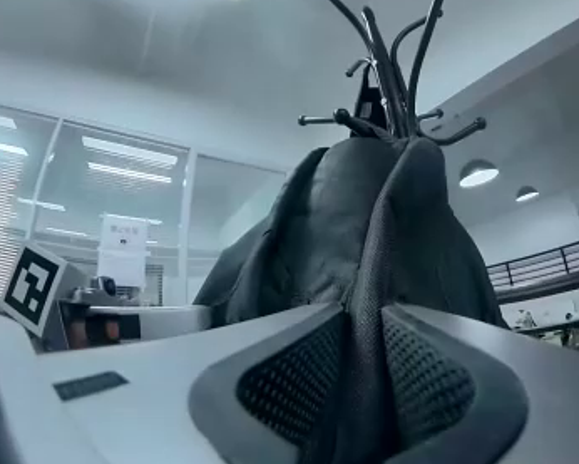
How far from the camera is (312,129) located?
2623mm

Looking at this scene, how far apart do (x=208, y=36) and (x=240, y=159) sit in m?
1.183

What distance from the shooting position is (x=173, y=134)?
2016 millimetres

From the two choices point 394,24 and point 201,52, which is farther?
point 201,52

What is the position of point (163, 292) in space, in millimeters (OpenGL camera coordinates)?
(-875, -425, -1789)

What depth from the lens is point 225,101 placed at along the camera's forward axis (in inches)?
90.27

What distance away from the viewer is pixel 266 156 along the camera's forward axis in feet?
7.910

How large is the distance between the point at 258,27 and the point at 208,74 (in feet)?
2.170

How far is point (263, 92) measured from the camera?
2.476 m

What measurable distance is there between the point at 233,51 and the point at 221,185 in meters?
1.272

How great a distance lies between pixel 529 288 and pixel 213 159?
2409mm

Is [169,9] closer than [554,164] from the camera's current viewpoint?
Yes

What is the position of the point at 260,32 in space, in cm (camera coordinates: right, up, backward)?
(-38.0, 177.8, -194.8)

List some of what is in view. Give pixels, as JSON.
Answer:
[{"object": "bag", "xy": [355, 230]}]

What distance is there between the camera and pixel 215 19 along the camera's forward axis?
1793 millimetres

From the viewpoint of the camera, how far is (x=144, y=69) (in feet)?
6.375

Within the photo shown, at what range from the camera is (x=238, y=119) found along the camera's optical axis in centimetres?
233.6

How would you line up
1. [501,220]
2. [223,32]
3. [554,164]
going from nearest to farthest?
[223,32]
[554,164]
[501,220]
